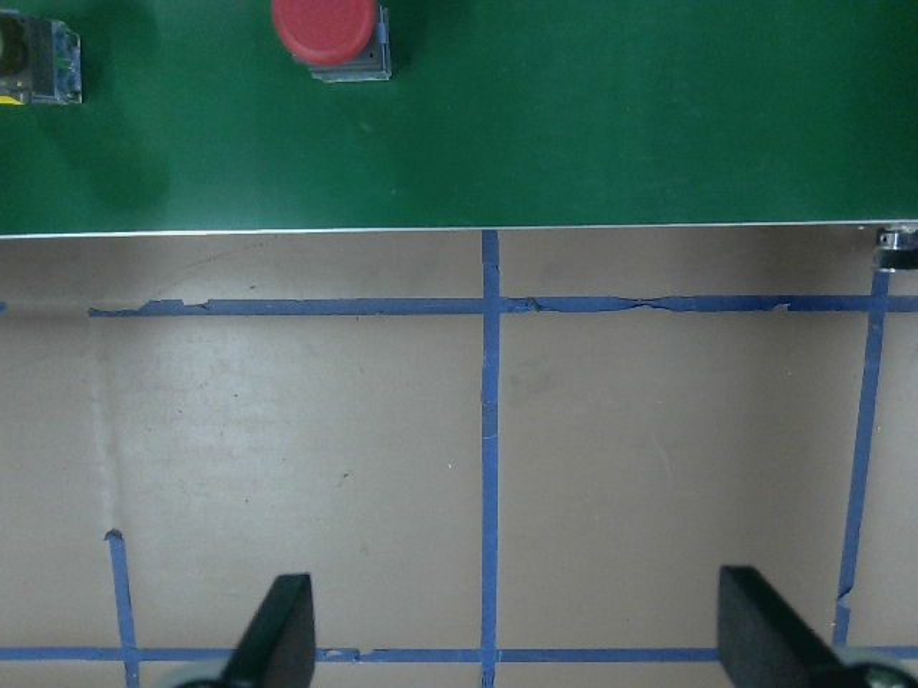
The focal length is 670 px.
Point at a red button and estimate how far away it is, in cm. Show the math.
Position in the image: (326, 32)
Opposite edges: (277, 32), (372, 32)
Size in the image = 372 − 277 = 95 px
Physical size ≈ 3.8 cm
Distance = focal length × physical size ÷ size in the image = 670 × 3.8 ÷ 95 = 26.8 cm
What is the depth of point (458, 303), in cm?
40.9
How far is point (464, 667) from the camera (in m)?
0.458
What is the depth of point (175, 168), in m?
0.326
